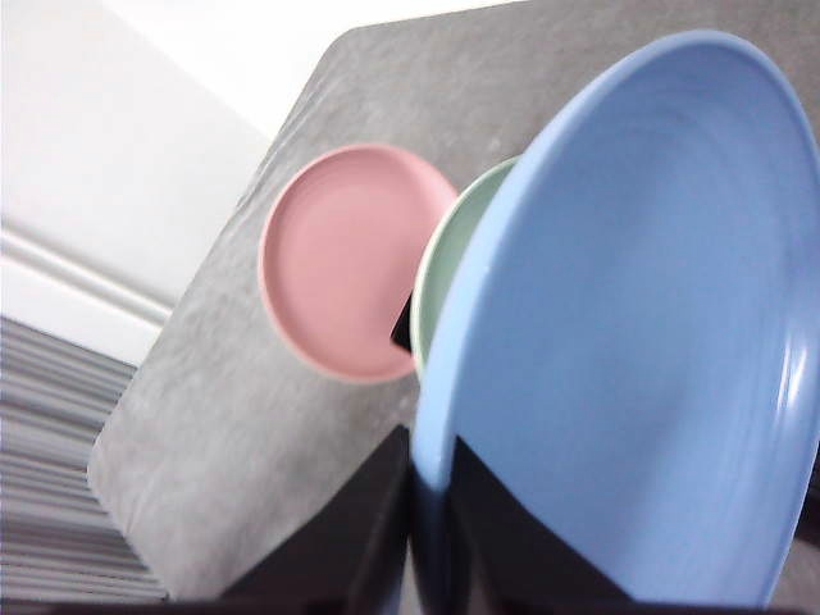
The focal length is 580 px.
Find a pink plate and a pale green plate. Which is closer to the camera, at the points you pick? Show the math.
Pink plate: at (351, 223), depth ≈ 48.9 cm
Pale green plate: at (449, 242), depth ≈ 32.7 cm
Depths: 32.7 < 48.9
Closer to the camera: pale green plate
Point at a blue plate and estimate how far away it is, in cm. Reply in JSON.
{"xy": [624, 355], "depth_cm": 15.8}
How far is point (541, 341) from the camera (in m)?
0.136
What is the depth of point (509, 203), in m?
0.102
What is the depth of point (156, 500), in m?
0.693
